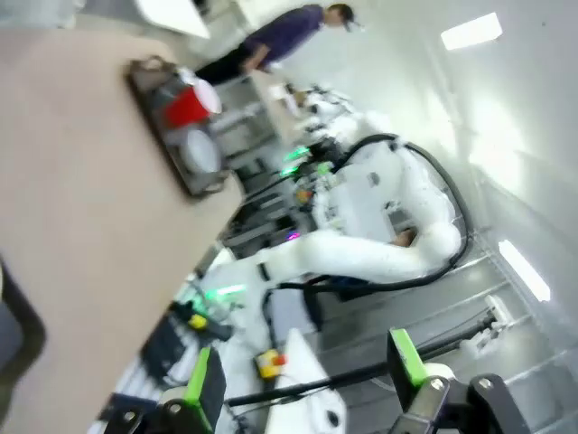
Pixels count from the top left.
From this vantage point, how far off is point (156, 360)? approximately 21.5 inches
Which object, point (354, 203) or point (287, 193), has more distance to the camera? point (354, 203)
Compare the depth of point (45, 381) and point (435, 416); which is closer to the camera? point (435, 416)
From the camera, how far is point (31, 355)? approximately 11.6 inches
